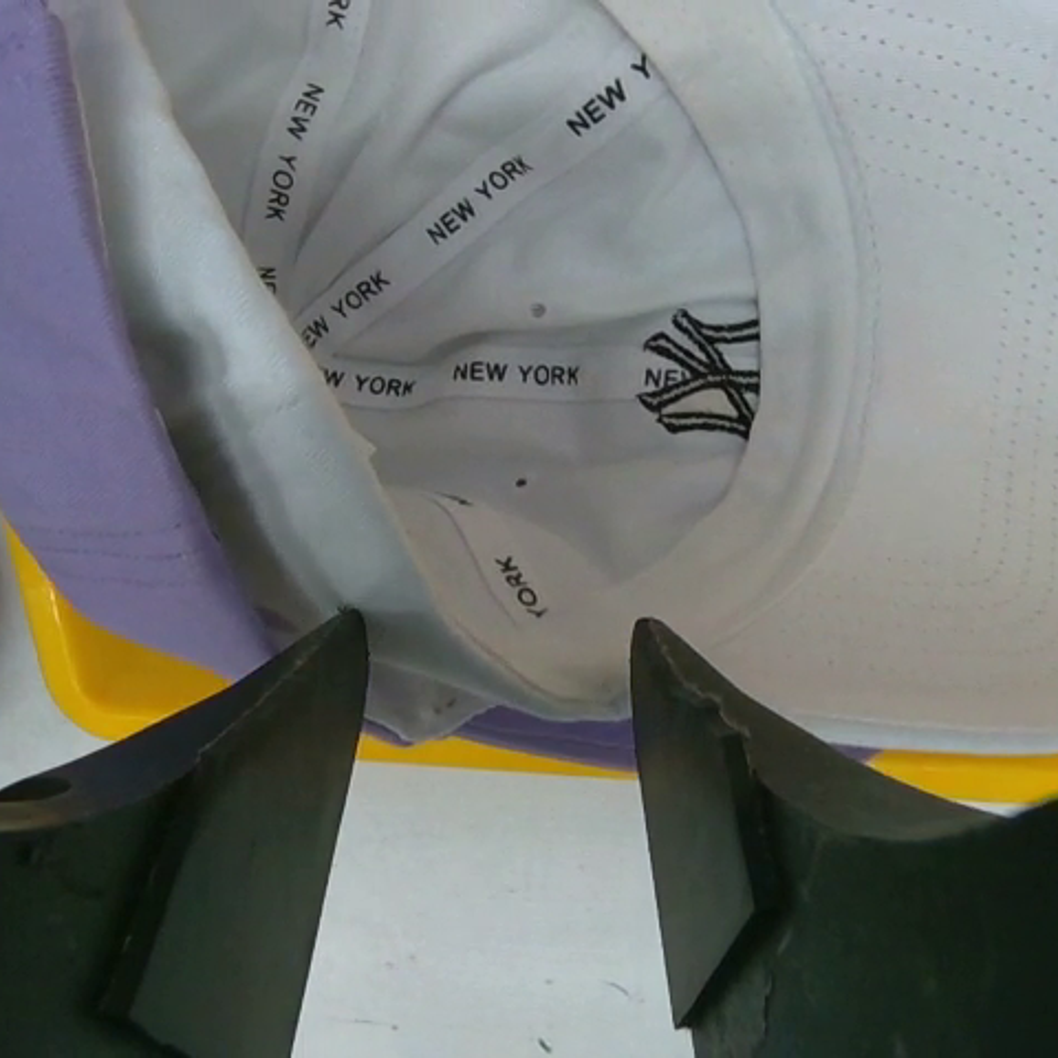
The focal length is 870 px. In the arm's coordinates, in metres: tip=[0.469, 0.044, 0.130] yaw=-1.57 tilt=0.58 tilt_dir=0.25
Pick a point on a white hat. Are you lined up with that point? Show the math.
White hat: pixel (743, 320)
Where the gripper would land: (495, 638)
Gap right in the picture: about 0.043 m
Gap up in the picture: about 0.048 m
Picture right, in the arm's axes = (cos(yaw), sin(yaw)) = (cos(-1.57), sin(-1.57)) = (0.001, -1.000)
Picture up, in the arm's axes = (-sin(yaw), cos(yaw)) = (1.000, 0.001)
Move = gap right * picture right + gap up * picture up = 0.043 * (0.001, -1.000) + 0.048 * (1.000, 0.001) = (0.048, -0.043) m
Target = tip + move = (0.469, 0.044) + (0.048, -0.043) = (0.517, 0.001) m
Distance to move = sqrt(0.048^2 + (-0.043)^2) = 0.064 m
Lined up (within 0.02 m)? 0.064 >= 0.02, so no
